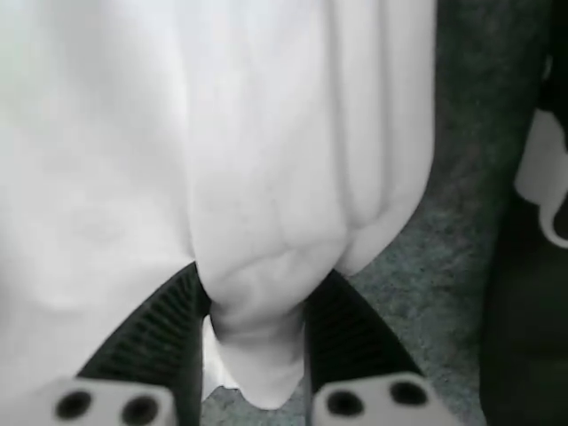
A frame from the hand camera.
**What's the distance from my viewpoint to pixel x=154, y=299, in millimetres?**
About 104mm

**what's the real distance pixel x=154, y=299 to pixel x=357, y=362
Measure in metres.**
About 0.052m

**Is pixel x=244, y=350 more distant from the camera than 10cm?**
Yes

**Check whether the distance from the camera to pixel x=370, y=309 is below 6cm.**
No

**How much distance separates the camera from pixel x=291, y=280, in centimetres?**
About 11.9cm

